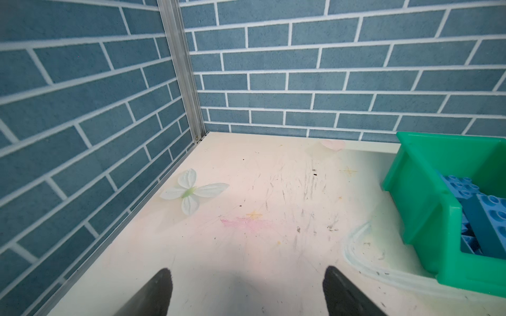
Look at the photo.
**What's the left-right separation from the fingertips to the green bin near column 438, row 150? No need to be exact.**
I'd say 28 centimetres right.

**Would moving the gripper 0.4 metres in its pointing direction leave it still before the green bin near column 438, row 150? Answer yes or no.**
No

